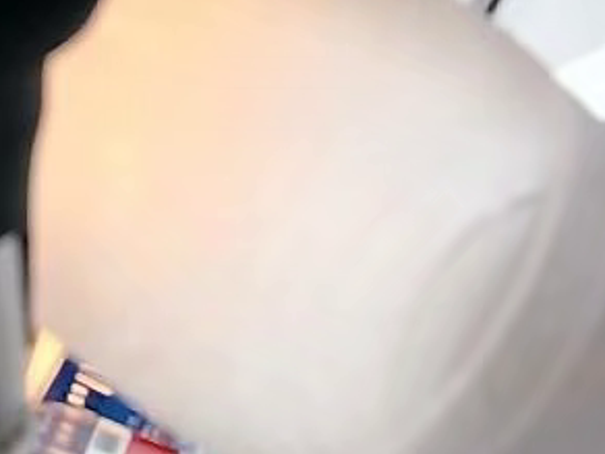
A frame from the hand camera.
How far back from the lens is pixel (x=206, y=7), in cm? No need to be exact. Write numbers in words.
Eight centimetres.

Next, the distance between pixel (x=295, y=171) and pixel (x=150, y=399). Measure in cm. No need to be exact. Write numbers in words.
Four centimetres.

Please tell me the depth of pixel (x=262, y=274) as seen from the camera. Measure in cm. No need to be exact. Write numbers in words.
Nine centimetres.

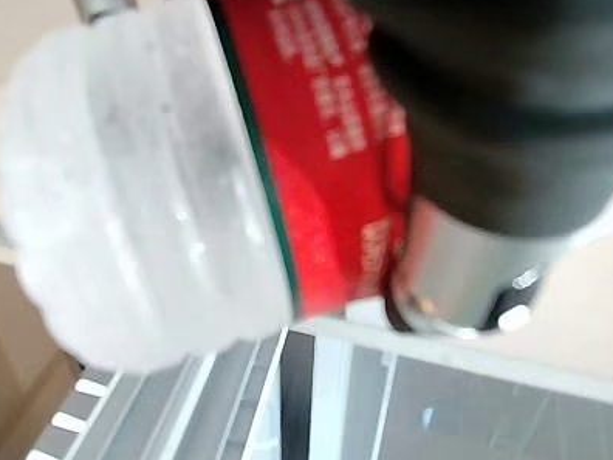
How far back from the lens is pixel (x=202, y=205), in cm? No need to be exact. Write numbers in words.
Eight centimetres.

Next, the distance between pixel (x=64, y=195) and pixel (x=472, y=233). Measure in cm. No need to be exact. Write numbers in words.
Seven centimetres.

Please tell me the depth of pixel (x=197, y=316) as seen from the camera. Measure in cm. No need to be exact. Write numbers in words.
Nine centimetres.

